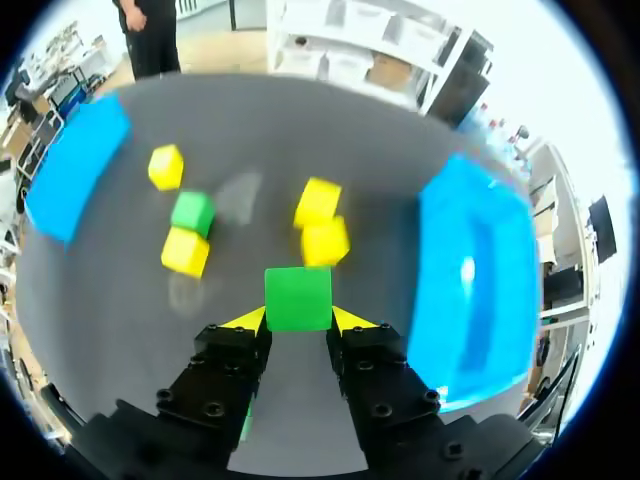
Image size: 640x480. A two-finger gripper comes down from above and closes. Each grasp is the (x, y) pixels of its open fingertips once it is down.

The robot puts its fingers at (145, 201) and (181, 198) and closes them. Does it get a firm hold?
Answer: No

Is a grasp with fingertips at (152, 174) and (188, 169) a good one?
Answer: Yes

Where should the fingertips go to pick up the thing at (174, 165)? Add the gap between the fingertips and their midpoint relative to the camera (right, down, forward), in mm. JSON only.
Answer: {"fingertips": [[146, 175], [197, 160]], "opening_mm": 74, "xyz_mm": [-160, -77, 201]}

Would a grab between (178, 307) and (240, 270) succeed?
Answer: No

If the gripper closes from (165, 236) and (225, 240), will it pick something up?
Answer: Yes

